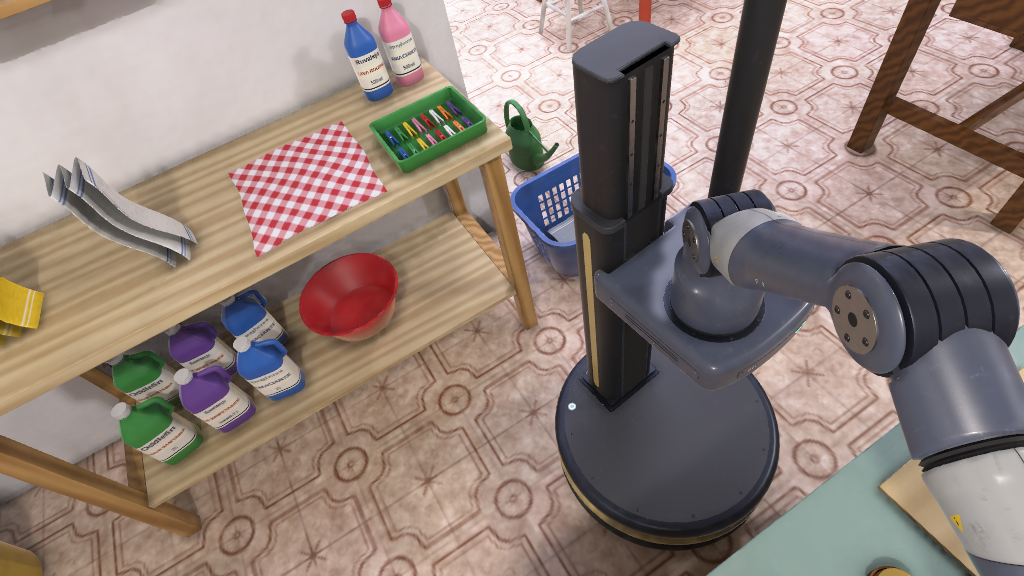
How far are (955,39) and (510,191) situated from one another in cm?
231.3

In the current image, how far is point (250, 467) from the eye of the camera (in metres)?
1.80

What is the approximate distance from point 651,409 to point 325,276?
1148mm

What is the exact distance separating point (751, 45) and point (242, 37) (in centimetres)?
122.7

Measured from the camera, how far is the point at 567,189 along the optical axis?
215.3cm

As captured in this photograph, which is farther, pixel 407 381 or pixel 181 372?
pixel 407 381

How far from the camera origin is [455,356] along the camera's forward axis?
193.7cm

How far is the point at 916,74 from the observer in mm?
2462

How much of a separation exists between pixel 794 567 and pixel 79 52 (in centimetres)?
168.6

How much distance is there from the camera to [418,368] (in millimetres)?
1932

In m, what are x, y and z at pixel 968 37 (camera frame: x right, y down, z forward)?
(2.227, -1.222, 2.563)

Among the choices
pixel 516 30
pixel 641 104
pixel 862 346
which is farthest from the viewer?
pixel 516 30

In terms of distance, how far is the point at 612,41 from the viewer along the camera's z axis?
73.9 centimetres

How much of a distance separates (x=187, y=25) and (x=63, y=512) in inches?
66.62

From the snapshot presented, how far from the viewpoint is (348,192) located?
4.110 ft

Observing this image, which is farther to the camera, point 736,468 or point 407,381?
point 407,381

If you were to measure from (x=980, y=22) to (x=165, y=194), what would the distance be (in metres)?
2.29

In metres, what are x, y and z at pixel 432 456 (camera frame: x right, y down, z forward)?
(-0.260, 0.552, 1.721)

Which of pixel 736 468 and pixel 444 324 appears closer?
pixel 736 468

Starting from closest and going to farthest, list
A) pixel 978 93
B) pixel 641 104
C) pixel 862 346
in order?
pixel 862 346 < pixel 641 104 < pixel 978 93

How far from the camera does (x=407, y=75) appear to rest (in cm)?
147.5

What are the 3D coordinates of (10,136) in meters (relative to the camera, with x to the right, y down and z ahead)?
(-1.167, -0.352, 1.222)

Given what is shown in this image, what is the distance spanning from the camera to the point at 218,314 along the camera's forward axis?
183.3 cm
